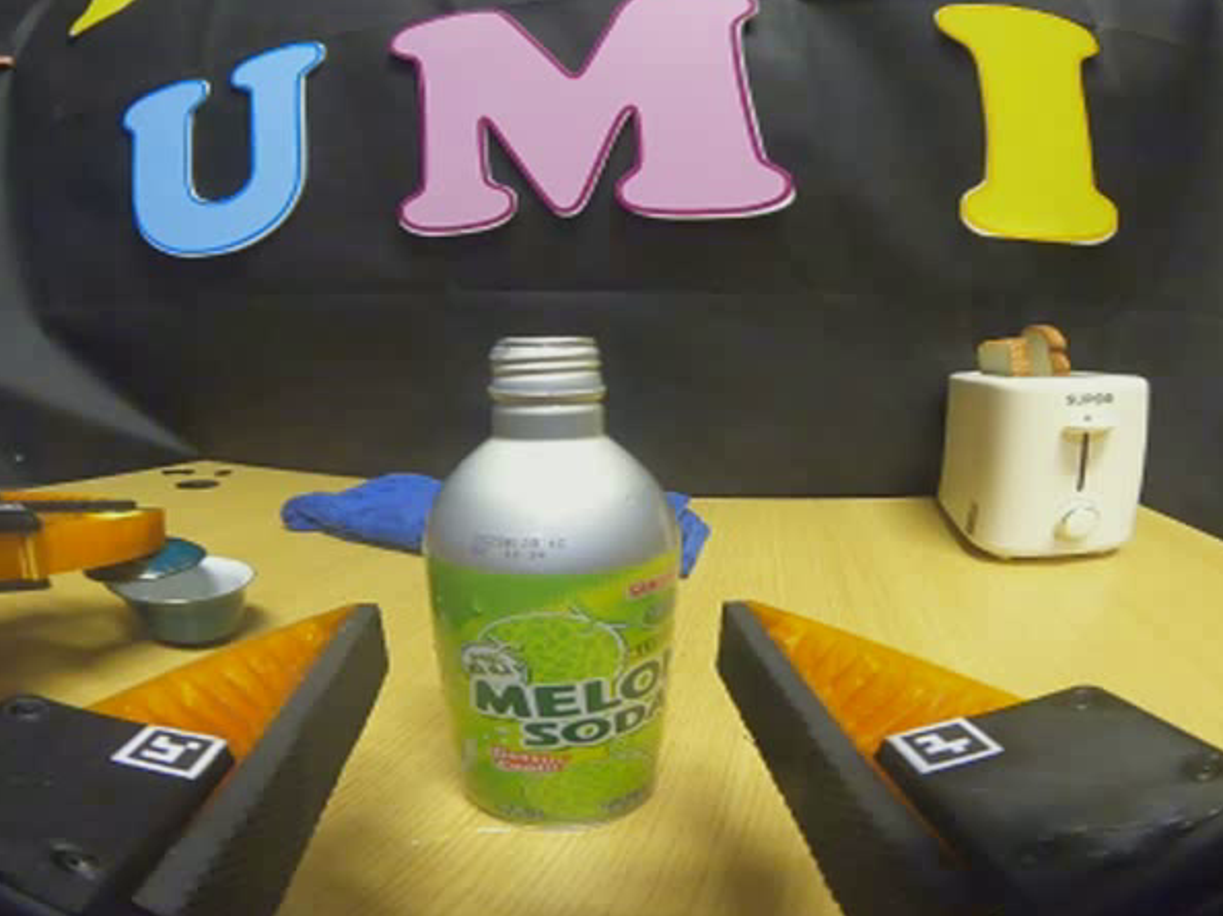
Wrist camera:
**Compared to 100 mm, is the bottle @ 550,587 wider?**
no

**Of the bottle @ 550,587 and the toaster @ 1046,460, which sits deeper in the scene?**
the toaster

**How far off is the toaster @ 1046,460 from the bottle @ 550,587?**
12.7 in

